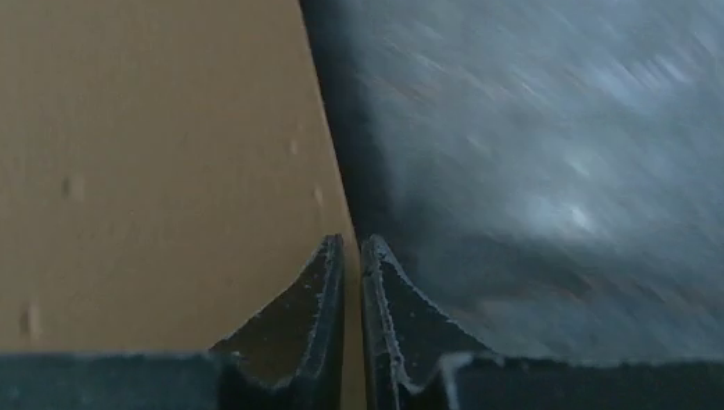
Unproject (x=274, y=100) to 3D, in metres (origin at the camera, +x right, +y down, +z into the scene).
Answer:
(-0.023, -0.028, 0.158)

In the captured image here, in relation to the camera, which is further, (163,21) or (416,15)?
(416,15)

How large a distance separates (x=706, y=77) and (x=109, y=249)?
0.414 ft

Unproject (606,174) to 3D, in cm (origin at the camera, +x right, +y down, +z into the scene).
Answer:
(5.6, -0.7, 13.7)

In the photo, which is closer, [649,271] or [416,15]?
[649,271]

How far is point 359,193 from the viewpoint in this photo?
190 mm

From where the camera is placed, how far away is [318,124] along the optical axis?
0.535 feet

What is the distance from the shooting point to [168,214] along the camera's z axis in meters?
0.130

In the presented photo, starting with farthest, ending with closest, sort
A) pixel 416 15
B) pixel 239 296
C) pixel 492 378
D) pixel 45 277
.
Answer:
pixel 416 15 → pixel 239 296 → pixel 45 277 → pixel 492 378

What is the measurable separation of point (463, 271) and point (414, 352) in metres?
0.087

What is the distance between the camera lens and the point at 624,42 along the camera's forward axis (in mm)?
133

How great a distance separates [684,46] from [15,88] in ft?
0.453

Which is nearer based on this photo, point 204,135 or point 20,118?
point 20,118

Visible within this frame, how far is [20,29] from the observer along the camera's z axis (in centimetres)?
12.3

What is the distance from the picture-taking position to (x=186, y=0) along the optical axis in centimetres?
15.1

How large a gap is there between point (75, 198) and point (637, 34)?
0.407 feet

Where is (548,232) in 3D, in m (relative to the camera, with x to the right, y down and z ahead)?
(0.045, 0.007, 0.146)

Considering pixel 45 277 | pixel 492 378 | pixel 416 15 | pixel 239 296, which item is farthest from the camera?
pixel 416 15

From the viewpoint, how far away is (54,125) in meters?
0.121

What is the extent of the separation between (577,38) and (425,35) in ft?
0.150

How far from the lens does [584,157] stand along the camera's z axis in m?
0.140

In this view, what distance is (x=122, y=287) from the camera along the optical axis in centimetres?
12.0

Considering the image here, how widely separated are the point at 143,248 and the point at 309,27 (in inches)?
4.37
